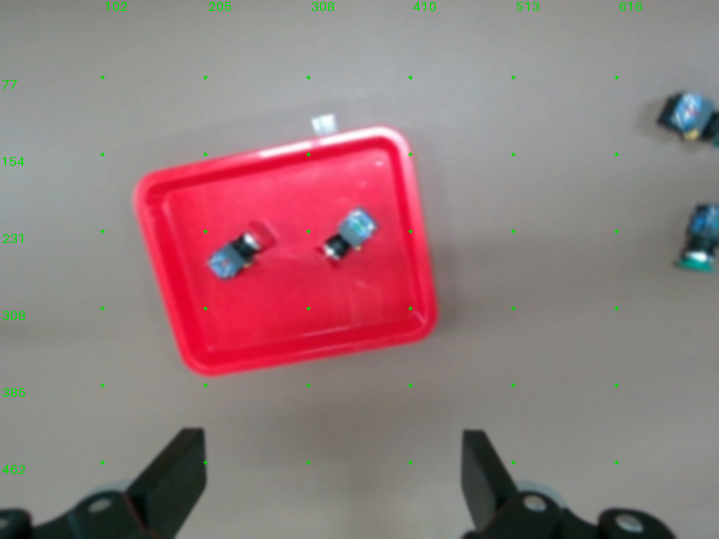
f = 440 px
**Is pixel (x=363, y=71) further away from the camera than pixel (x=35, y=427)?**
No.

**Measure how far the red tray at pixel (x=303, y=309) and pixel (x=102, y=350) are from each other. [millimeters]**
286 mm.

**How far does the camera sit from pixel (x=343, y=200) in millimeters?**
540 mm.

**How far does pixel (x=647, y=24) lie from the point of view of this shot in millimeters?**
490 mm.

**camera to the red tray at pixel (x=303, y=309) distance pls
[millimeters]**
573 mm.

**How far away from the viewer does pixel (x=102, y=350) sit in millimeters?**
592 mm.

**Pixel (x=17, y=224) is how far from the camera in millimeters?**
554 mm.

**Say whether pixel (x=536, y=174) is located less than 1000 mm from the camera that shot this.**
Yes.

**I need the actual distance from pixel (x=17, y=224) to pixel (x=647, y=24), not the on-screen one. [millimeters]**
800 mm.

